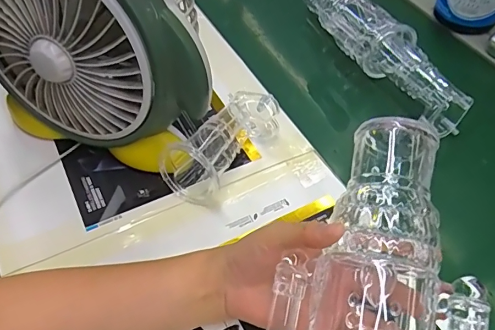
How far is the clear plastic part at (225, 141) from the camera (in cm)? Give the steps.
Edges: (269, 94), (177, 195)
Actual size ≈ 14.0 cm
Apparent size = √((269 − 177)² + (195 − 94)²) = 137 px
Focal length ≈ 440 px
Distance = focal length × actual size / apparent size = 440 × 14.0 / 137 = 45.0 cm
